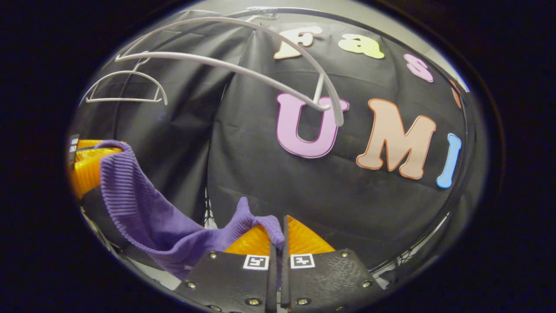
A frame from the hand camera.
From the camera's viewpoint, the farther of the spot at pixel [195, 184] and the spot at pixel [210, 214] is the spot at pixel [210, 214].
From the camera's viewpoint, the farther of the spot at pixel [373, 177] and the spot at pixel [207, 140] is the spot at pixel [207, 140].
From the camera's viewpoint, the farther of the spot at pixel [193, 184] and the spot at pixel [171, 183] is the spot at pixel [193, 184].
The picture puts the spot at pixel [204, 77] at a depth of eighteen inches.
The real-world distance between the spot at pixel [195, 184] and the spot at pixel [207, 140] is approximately ten inches.
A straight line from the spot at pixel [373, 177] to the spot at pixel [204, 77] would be thirty-five inches long.
